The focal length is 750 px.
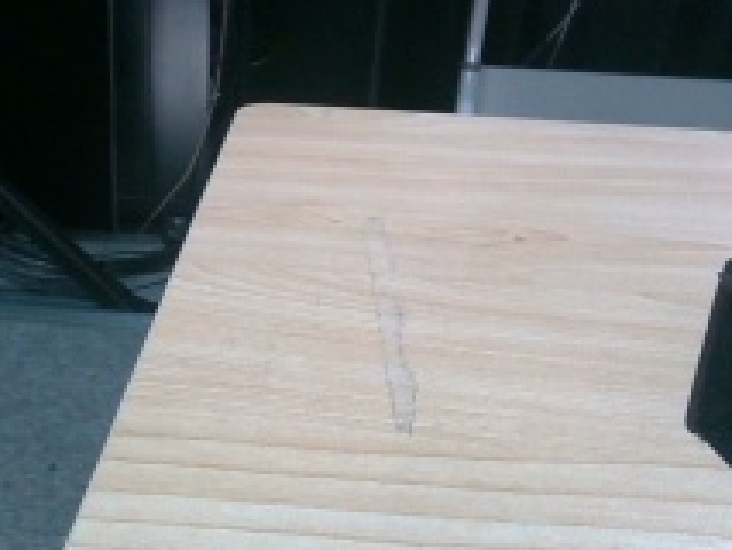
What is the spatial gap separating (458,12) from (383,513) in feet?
5.62

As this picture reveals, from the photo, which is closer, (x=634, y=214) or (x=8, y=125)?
(x=634, y=214)

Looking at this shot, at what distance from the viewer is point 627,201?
1.303 feet

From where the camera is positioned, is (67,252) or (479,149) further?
(67,252)

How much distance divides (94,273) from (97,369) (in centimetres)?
19.7

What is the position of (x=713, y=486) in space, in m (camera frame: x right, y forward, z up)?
(0.091, 0.214, -0.056)

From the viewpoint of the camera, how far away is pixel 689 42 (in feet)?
6.09

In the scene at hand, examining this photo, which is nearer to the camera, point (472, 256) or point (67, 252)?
point (472, 256)

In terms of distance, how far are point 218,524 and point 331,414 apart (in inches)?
2.10

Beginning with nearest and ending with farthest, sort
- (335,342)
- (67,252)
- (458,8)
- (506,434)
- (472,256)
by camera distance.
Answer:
(506,434), (335,342), (472,256), (67,252), (458,8)

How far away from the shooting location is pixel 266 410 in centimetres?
22.0

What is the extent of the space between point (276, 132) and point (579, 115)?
1488 millimetres

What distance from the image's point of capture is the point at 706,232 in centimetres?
36.9

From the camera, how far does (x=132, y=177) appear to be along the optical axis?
5.154 ft

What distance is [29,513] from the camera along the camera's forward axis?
1.01 meters

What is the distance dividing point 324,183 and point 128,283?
1.27 metres

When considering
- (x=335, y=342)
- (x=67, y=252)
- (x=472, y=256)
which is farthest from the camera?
(x=67, y=252)

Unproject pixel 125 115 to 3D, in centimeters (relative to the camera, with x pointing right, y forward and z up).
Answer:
(-50.4, 150.4, 33.5)

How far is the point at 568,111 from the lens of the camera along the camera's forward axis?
5.932 ft

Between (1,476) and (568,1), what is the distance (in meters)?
1.57

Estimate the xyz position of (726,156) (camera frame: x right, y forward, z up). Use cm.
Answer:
(21.3, 47.9, 7.2)

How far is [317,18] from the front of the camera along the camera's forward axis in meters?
1.75

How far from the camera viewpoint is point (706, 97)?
1790 mm
